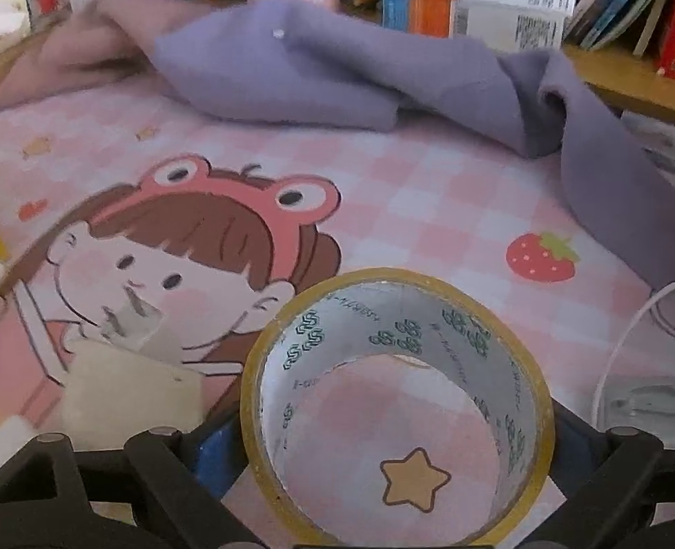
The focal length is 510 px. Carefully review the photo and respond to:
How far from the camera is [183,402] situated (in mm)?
172

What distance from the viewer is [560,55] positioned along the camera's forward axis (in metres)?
0.286

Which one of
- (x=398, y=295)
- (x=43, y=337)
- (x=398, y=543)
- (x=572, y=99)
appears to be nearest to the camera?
(x=398, y=295)

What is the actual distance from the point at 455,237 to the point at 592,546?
21.8 centimetres

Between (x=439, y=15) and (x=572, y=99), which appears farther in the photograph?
(x=439, y=15)

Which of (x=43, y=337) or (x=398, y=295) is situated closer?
(x=398, y=295)

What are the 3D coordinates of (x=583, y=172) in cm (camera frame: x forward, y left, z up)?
(26.4, -13.8, 5.8)

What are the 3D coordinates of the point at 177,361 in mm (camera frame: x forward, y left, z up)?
(216, 71, -37)

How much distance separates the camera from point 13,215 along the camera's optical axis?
313mm

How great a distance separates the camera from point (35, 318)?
24.2 centimetres

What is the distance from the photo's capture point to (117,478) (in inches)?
3.03

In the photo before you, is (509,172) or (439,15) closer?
(509,172)

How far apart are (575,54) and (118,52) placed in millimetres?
402

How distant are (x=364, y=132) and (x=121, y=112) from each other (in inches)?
8.70

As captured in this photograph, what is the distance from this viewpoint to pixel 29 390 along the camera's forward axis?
210 mm

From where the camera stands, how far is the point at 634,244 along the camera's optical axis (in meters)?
0.244

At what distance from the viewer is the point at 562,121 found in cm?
28.8

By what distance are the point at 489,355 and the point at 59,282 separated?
0.780ft

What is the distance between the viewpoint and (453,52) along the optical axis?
1.017 ft

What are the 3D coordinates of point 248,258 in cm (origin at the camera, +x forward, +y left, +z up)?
(26.2, 4.6, 0.8)

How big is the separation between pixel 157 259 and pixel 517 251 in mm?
189

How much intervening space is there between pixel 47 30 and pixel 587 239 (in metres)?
0.653

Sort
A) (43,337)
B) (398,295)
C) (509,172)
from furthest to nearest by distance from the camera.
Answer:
(509,172), (43,337), (398,295)
